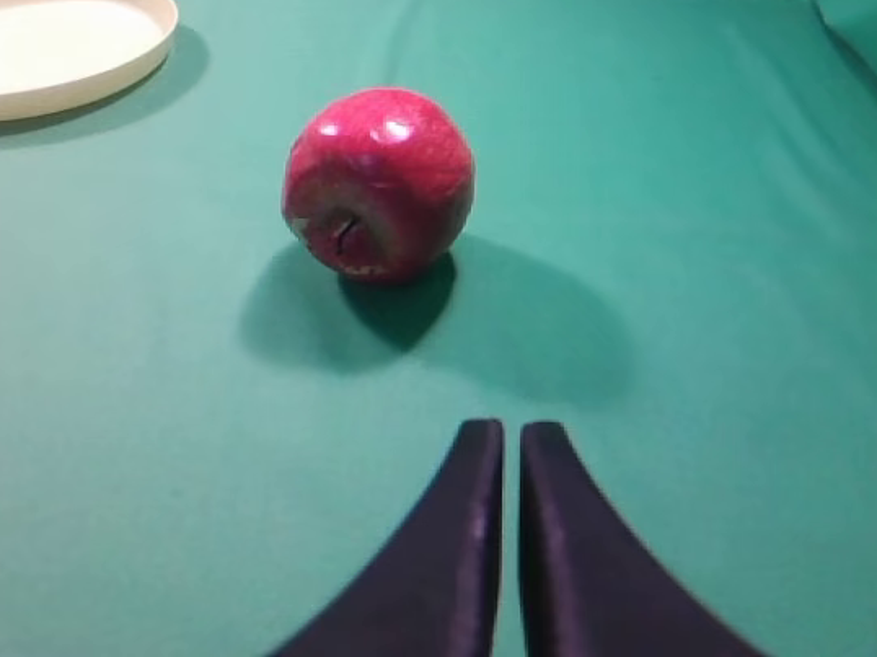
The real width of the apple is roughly 7.8 cm.
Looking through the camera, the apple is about 29.9 cm away.
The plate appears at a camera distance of 50.1 cm.
